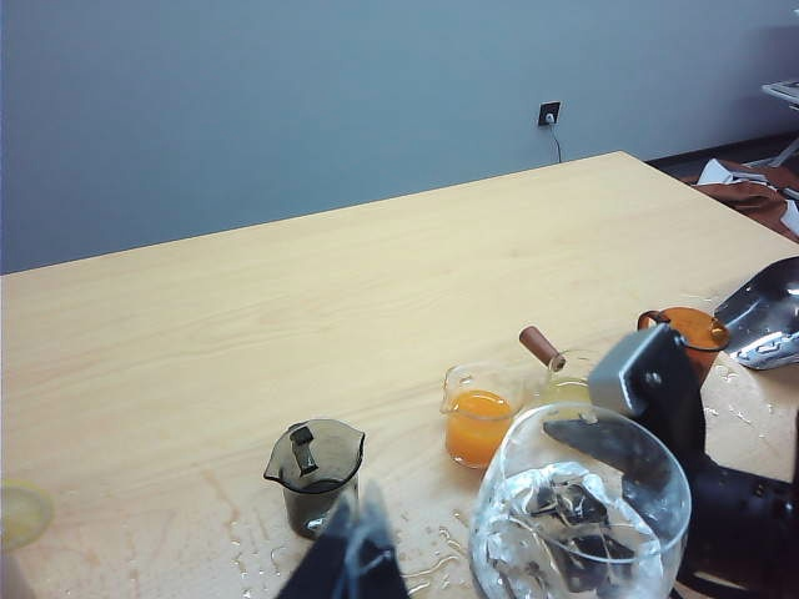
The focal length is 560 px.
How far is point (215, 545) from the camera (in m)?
0.382
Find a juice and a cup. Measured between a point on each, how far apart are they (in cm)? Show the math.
Juice: at (478, 423), depth ~ 41.6 cm
Cup: at (583, 508), depth ~ 21.1 cm
Gap in the image plane ~ 1.9 cm
Depth gap = 41.6 - 21.1 = 20.5 cm
Straight-line distance = sqrt(gap in the image plane**2 + depth gap**2) = sqrt(1.9**2 + 20.5**2) = 20.6 cm
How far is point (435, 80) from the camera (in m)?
1.943
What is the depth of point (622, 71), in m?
2.323
